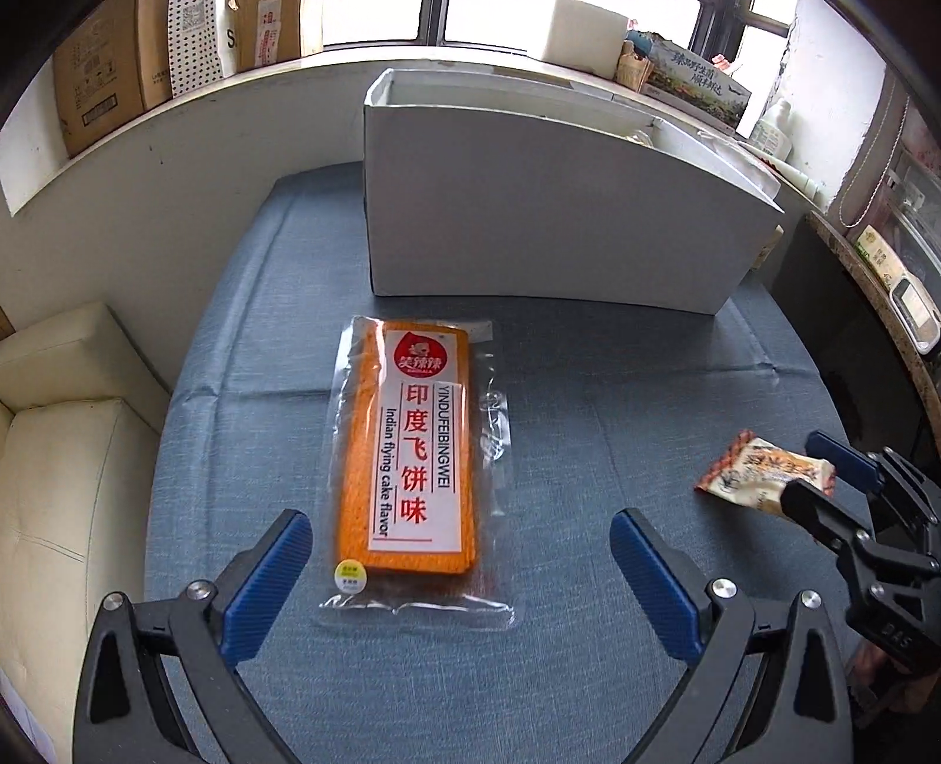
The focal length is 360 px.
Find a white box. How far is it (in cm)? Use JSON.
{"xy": [501, 184], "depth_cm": 15.6}
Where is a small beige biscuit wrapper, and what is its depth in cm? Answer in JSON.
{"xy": [753, 473], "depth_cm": 15.0}
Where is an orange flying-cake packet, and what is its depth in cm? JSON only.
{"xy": [406, 510], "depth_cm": 13.8}
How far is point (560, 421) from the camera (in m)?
0.183
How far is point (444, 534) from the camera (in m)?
0.135
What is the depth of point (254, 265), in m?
0.223
